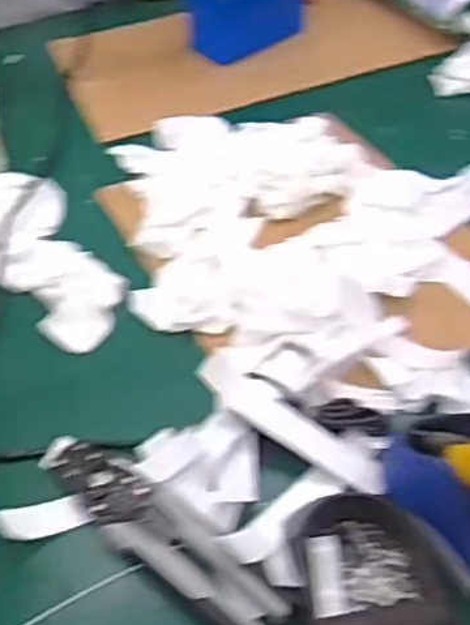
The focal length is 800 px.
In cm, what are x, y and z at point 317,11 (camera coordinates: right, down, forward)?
(10.4, -37.9, 100.8)

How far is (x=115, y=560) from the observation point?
0.50 metres

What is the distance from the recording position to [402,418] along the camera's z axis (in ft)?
1.84

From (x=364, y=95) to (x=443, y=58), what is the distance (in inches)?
4.18

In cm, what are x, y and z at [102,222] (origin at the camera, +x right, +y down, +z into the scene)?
(-12.5, -8.5, 75.2)

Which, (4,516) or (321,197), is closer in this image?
(4,516)

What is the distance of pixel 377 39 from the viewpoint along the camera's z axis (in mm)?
933

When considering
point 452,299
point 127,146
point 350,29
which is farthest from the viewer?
point 350,29

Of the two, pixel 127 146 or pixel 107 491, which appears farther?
pixel 127 146

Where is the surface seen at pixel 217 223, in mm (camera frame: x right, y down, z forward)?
(-16, -80, 718)

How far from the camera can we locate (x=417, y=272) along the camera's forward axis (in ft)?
2.19

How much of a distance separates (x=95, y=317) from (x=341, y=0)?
596mm

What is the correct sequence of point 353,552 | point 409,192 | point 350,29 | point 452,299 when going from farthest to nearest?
1. point 350,29
2. point 409,192
3. point 452,299
4. point 353,552

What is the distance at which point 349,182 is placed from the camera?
2.438ft

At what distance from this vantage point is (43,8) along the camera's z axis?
1.18 metres

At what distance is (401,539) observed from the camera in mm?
491

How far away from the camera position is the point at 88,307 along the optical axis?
667mm

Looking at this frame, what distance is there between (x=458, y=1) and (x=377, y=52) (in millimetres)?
110

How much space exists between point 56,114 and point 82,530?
0.55m

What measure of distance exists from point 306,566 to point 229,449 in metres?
0.09

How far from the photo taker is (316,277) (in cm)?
65.2

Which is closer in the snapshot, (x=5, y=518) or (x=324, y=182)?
(x=5, y=518)

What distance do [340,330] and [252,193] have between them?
0.603 ft
